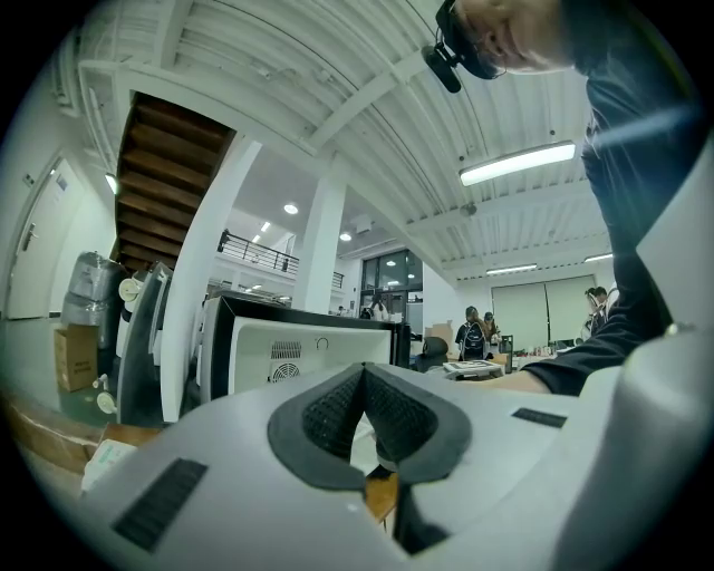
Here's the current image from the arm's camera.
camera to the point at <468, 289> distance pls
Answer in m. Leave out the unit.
4.58
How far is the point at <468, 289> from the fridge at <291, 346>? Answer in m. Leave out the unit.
5.39
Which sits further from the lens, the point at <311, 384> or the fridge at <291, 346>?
fridge at <291, 346>
